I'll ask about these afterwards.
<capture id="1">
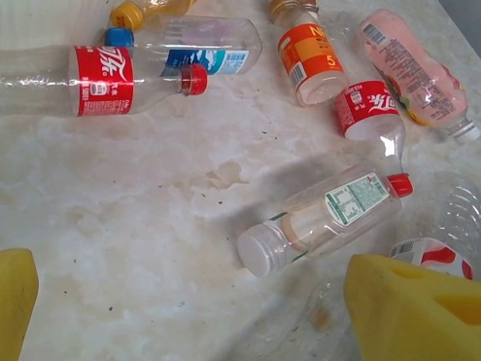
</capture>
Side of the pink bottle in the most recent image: right.
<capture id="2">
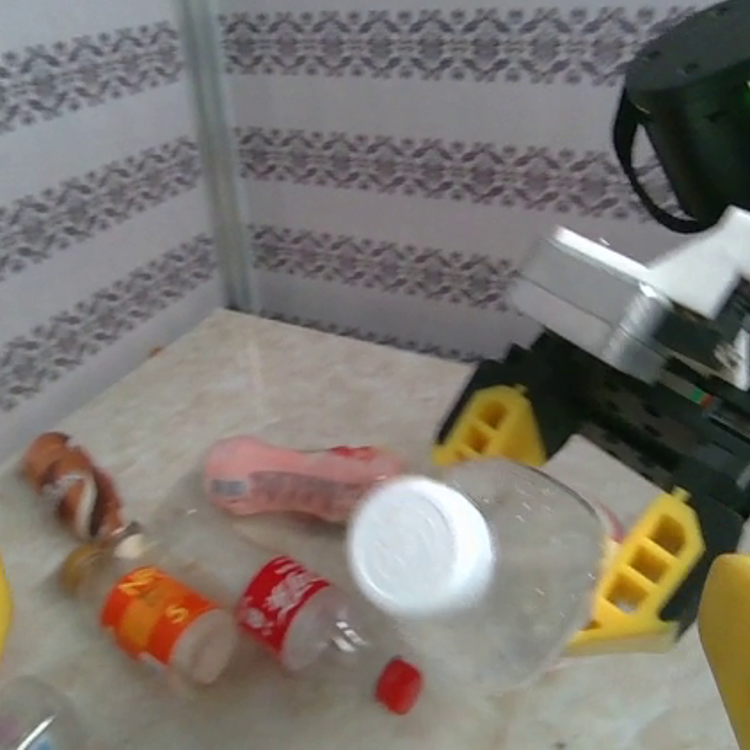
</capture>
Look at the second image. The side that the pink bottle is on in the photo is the left.
